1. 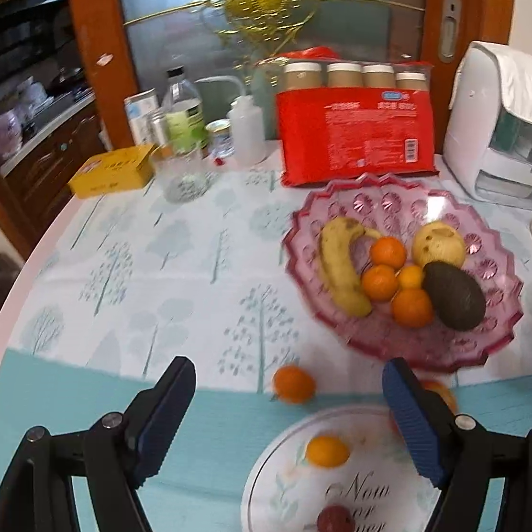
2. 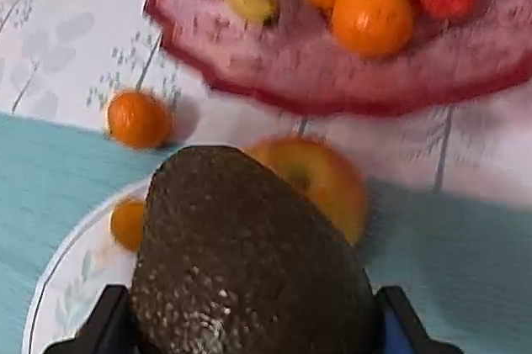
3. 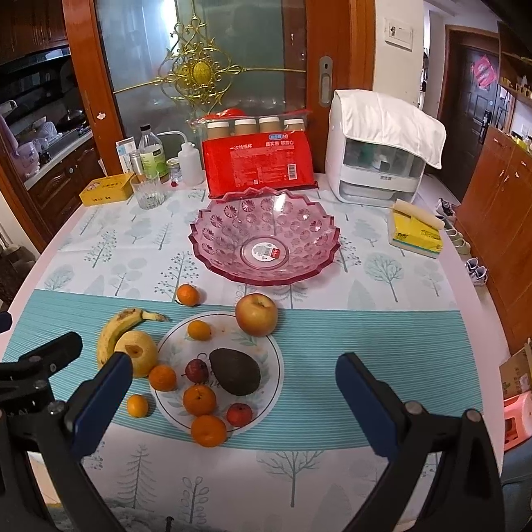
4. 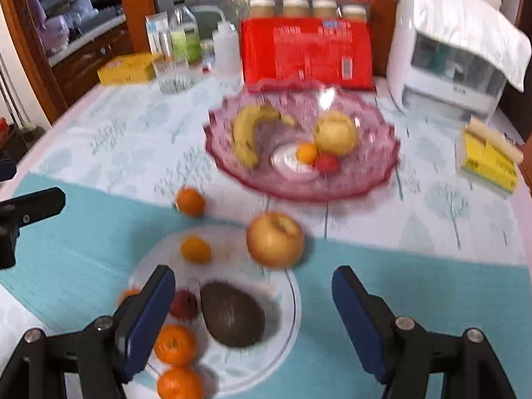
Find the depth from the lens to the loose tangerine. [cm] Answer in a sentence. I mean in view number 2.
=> The camera is 29.4 cm from the loose tangerine.
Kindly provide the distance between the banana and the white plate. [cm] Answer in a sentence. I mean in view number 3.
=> My estimate is 25.2 cm.
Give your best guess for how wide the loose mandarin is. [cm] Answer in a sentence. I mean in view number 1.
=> My estimate is 3.8 cm.
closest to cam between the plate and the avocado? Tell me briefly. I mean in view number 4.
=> Going with the avocado.
